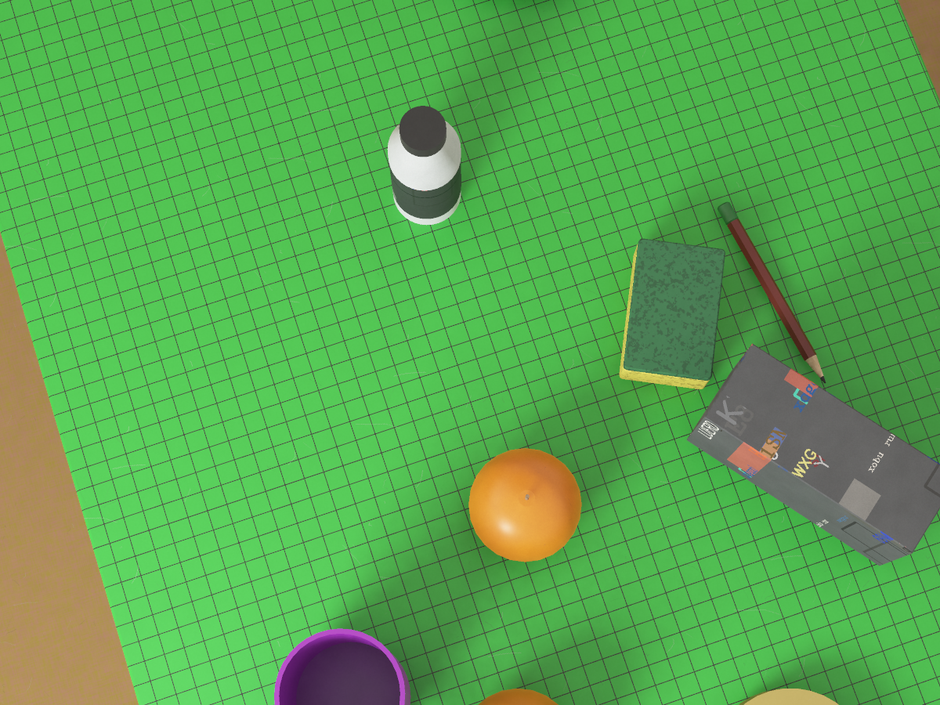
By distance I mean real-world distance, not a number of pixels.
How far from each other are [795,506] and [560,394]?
177 mm

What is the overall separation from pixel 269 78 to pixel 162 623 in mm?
395

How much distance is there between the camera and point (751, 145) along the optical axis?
124.6 cm

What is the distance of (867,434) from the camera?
3.643 ft

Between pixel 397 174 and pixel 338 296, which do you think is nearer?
pixel 397 174

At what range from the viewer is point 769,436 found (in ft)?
3.641

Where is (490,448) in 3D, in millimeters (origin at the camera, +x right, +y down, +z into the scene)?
(14, 66, 1199)

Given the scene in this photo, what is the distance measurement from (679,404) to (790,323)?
96mm

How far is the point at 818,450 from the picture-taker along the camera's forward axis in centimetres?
110.8

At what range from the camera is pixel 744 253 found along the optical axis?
122.3cm

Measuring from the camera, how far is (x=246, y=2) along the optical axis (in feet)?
4.159

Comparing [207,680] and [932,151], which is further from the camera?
[932,151]

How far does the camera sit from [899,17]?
1267mm

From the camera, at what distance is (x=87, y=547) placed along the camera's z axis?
6.141ft

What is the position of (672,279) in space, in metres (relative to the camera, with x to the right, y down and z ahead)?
(0.138, -0.050, 1.186)

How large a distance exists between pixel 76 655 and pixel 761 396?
99.5 centimetres
